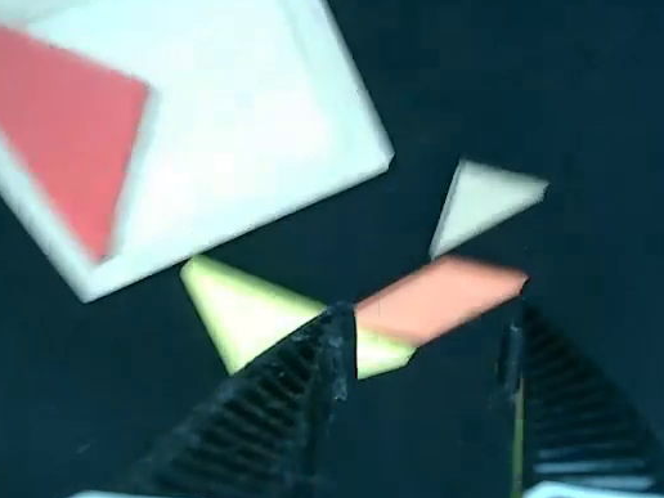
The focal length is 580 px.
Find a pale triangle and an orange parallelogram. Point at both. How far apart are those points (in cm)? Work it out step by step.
Pale triangle: at (483, 201), depth ≈ 23.5 cm
Orange parallelogram: at (438, 297), depth ≈ 24.5 cm
Gap in the image plane ≈ 4.3 cm
Depth gap = 24.5 - 23.5 = 1.0 cm
Distance = √(gap in the image plane² + depth gap²) = √(4.3² + 1.0²) = 4.4 cm
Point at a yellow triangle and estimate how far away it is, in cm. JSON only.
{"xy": [259, 313], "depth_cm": 23.2}
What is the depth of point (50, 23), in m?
0.18
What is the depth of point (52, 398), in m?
0.23
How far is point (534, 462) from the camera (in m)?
0.09
